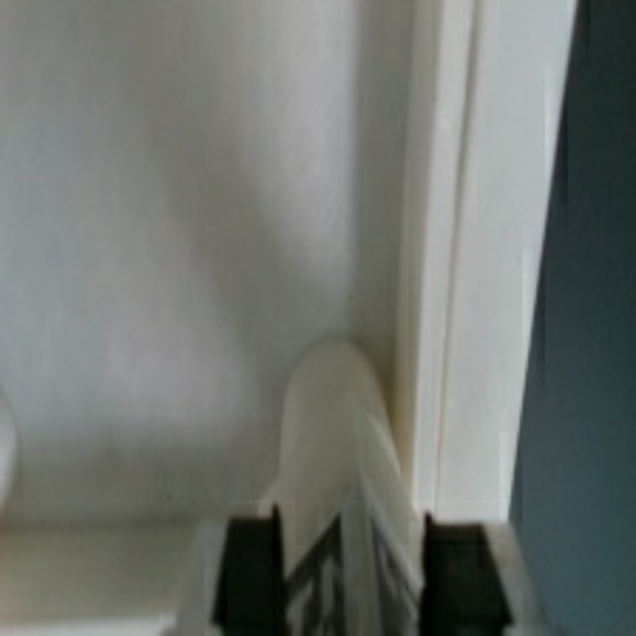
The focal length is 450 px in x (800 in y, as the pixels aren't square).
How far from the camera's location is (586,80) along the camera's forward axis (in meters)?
0.129

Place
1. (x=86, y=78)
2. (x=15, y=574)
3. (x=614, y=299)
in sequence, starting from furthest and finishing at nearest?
(x=614, y=299), (x=86, y=78), (x=15, y=574)

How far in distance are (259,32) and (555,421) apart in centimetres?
11.9

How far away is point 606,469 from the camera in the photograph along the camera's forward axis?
158mm

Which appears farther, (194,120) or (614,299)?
(614,299)

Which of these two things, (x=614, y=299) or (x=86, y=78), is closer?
(x=86, y=78)

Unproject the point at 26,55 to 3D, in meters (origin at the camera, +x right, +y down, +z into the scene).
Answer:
(-0.077, -0.038, 0.117)

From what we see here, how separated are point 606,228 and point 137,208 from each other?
0.140m

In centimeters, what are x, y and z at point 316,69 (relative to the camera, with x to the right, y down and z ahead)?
(-0.2, -3.7, 12.2)

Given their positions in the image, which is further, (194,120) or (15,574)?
(194,120)

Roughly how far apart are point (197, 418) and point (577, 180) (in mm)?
123

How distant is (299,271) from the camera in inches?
5.27

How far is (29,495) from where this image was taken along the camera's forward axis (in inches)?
5.59

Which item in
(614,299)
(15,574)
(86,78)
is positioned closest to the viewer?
(15,574)

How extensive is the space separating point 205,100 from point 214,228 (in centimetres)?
2.0

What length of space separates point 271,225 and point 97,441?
0.220ft

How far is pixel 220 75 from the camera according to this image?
12.1cm

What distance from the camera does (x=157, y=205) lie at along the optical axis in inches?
5.01

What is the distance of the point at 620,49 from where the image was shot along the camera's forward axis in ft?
0.419

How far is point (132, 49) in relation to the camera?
11.8 centimetres

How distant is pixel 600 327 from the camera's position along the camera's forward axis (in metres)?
0.146

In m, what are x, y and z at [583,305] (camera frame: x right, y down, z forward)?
(0.083, -0.001, 0.144)

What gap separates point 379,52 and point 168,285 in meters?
0.071
